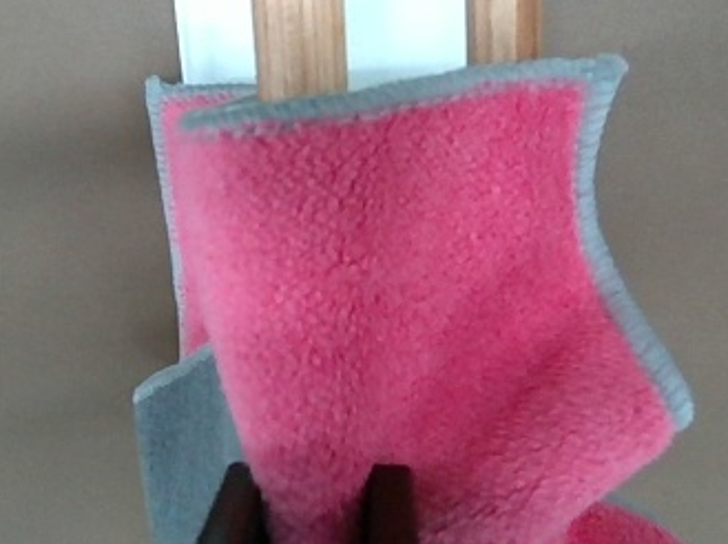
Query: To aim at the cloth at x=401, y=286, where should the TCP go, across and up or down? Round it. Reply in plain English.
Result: The move is 0.02 m right and 0.05 m up.
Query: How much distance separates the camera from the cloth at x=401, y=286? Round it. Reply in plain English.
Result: Maybe 0.15 m.
